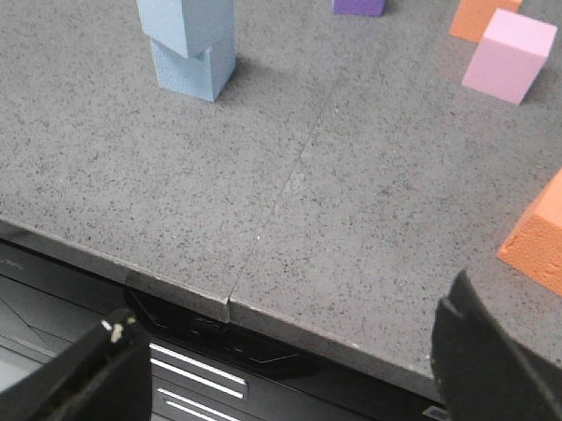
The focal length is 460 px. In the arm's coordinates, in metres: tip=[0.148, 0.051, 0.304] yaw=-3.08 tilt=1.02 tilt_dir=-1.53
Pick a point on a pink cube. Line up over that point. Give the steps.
Pink cube: at (516, 44)
Going straight down, the gripper lands: below the image
Error right in the image ≈ 0.227 m
Error up in the image ≈ 0.350 m
Image right, in the arm's axes = (cos(yaw), sin(yaw)) = (cos(-3.08), sin(-3.08)) = (-0.998, -0.062)
Image up, in the arm's axes = (-sin(yaw), cos(yaw)) = (0.062, -0.998)
Move = error right × image right + error up × image up = 0.227 × (-0.998, -0.062) + 0.350 × (0.062, -0.998) = (-0.205, -0.363) m
Target = tip + move = (0.148, 0.051) + (-0.205, -0.363) = (-0.057, -0.312) m
Distance to move = √((-0.205)² + (-0.363)²) = 0.417 m
Lined up already (within 0.02 m)? 0.417 ≥ 0.02, so no
